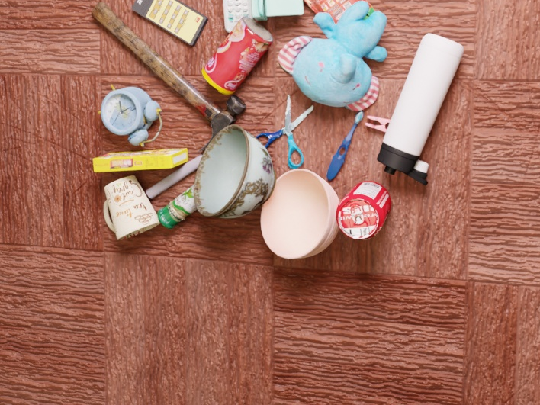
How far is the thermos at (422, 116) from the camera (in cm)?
112.2
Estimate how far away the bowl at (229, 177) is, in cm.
118.1
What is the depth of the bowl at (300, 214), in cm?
116.7
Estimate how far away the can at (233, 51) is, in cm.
118.0
